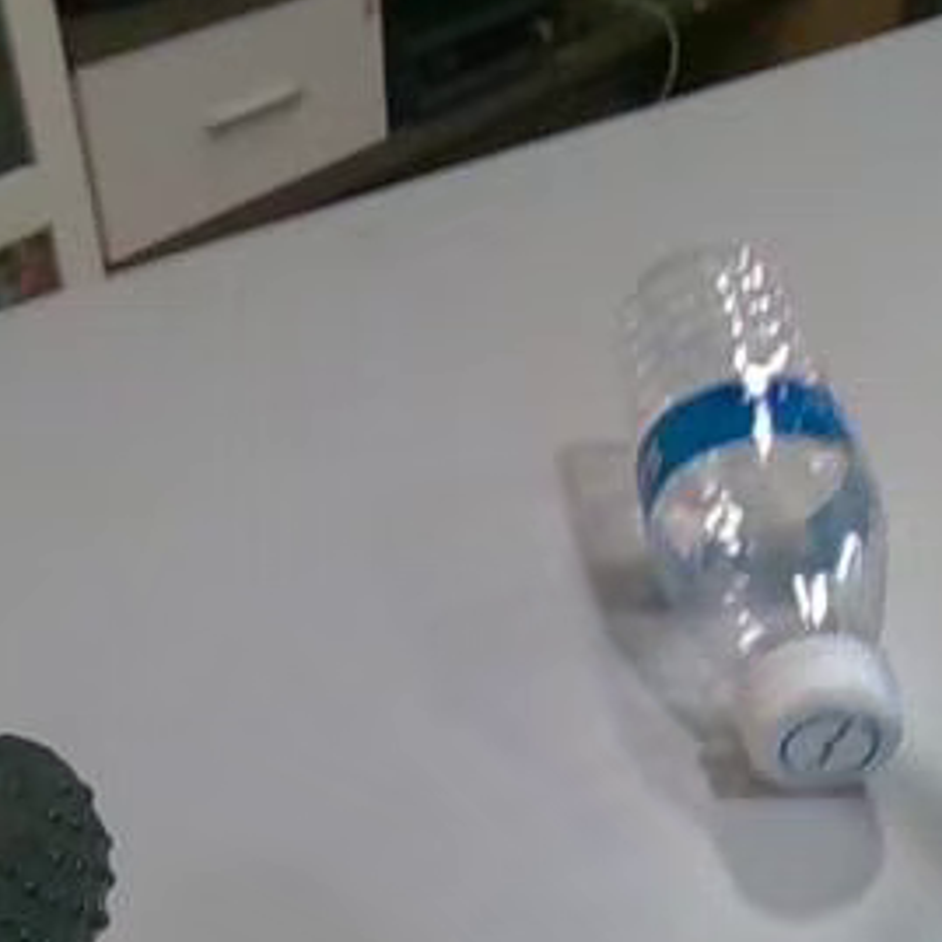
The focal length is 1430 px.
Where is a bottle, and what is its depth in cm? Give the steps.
Position in the image: (758, 502)
Opposite edges: (652, 559), (869, 480)
Size in the image = √((869 - 652)² + (559 - 480)²) = 231 px
Actual size ≈ 5.0 cm
Depth = focal length × actual size / size in the image = 1430 × 5.0 / 231 = 31.0 cm
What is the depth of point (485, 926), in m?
0.27
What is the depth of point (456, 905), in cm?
27.7
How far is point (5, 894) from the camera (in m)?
0.08
